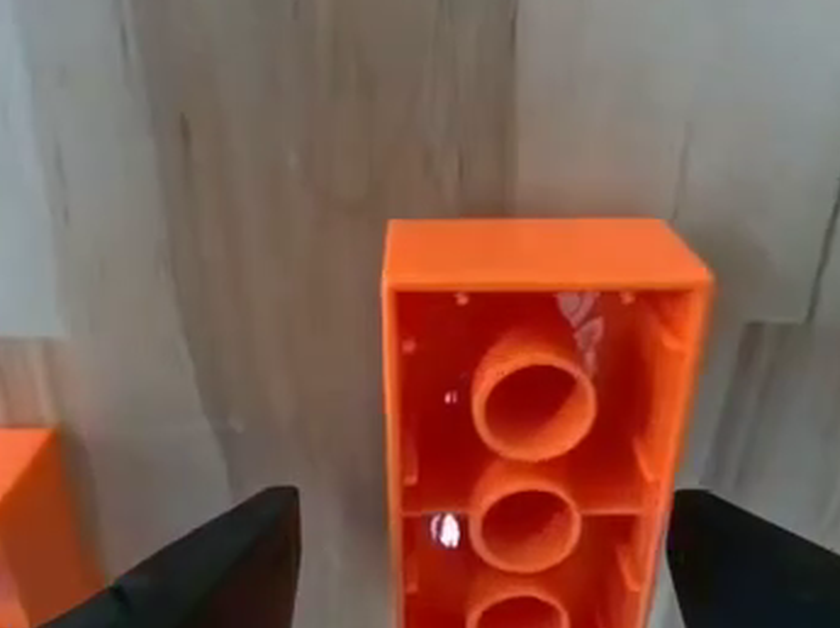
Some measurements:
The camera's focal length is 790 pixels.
How far does the orange block at 541,507 sit from the gripper fingertips? [centimeters]
1.9

